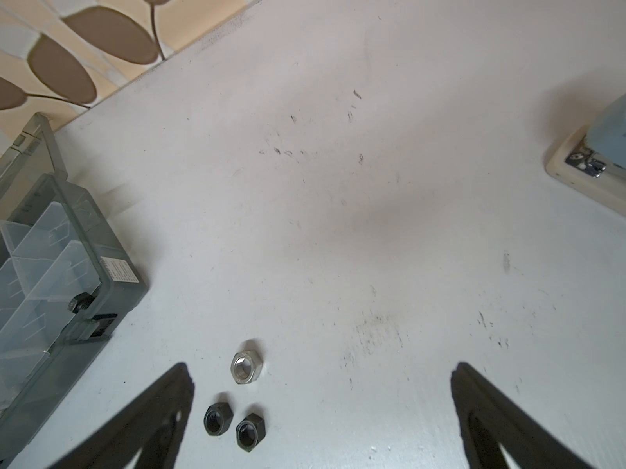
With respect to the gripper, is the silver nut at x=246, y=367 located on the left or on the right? Confirmed: left.
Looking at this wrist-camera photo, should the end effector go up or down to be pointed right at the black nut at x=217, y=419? It has to go down to point at the black nut at x=217, y=419.
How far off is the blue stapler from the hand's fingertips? 20.3cm, roughly.
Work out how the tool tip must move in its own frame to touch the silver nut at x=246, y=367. In the tool frame, the offset from the fingertips to the silver nut at x=246, y=367 is 6.7cm to the left, 12.2cm down and 9.8cm forward.
